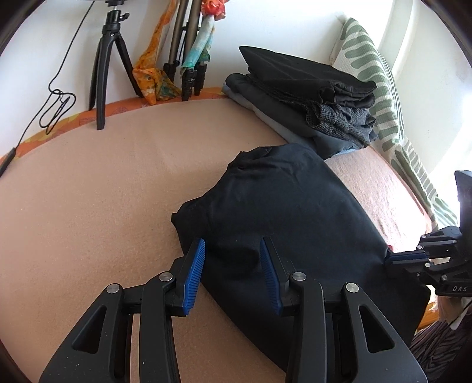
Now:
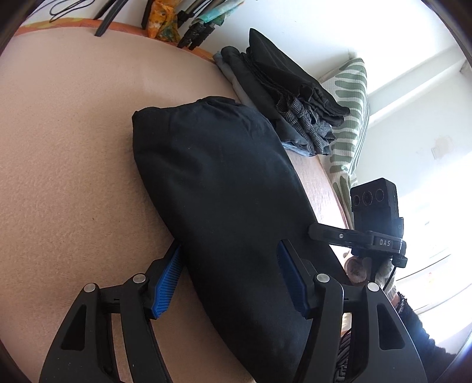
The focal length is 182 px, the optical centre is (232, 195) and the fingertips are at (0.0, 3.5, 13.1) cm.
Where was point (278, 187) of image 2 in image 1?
[337, 226]
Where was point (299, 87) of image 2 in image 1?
[319, 93]
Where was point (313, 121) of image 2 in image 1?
[348, 117]
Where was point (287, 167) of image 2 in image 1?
[342, 195]
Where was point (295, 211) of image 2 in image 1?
[360, 245]
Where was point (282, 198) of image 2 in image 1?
[343, 237]
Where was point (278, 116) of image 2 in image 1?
[313, 133]
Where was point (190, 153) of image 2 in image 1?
[240, 245]
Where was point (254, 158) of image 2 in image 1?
[303, 209]
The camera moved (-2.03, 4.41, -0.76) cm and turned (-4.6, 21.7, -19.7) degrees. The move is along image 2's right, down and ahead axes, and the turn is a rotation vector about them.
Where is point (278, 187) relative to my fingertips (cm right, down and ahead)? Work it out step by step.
Same point in image 1: (337, 226)
Lens distortion: too large to triangulate
Estimated depth ≈ 16.8 cm
Right of the camera = (x - centre x) × depth / focal length = (278 - 232) × 16.8 / 182 = 4.2 cm
Down from the camera = (y - centre y) × depth / focal length = (187 - 195) × 16.8 / 182 = -0.7 cm
Offset = (right, down, depth) - fingertips = (4.2, -0.7, 16.8) - (0.0, 3.5, 13.1) = (4.2, -4.2, 3.7) cm
Between the fingers? no
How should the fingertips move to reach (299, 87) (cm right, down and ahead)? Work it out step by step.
Same point in image 1: (319, 93)
Lens distortion: too large to triangulate
Estimated depth ≈ 21.9 cm
Right of the camera ≈ 9.8 cm
Down from the camera ≈ -15.8 cm
Offset = (right, down, depth) - fingertips = (9.8, -15.8, 21.9) - (0.0, 3.5, 13.1) = (9.8, -19.3, 8.8) cm
Between the fingers? no
